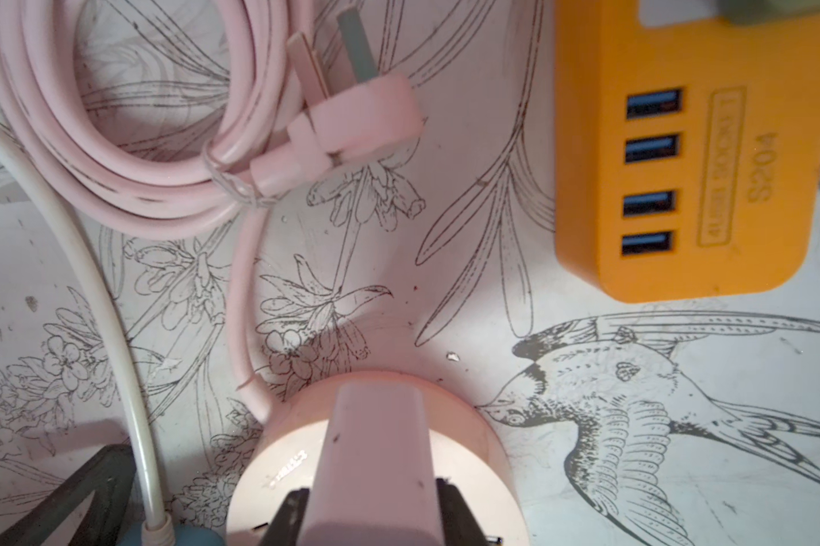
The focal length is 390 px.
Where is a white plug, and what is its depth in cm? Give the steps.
Location: (373, 531)
Edge pixels: (305, 510), (439, 510)
Size in pixels = 439 − 305 = 134 px
Physical size ≈ 2.5 cm
Depth = focal length × physical size ÷ size in pixels = 390 × 2.5 ÷ 134 = 7.3 cm
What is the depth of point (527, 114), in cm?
12.2
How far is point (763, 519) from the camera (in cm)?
14.9
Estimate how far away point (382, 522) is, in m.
0.070
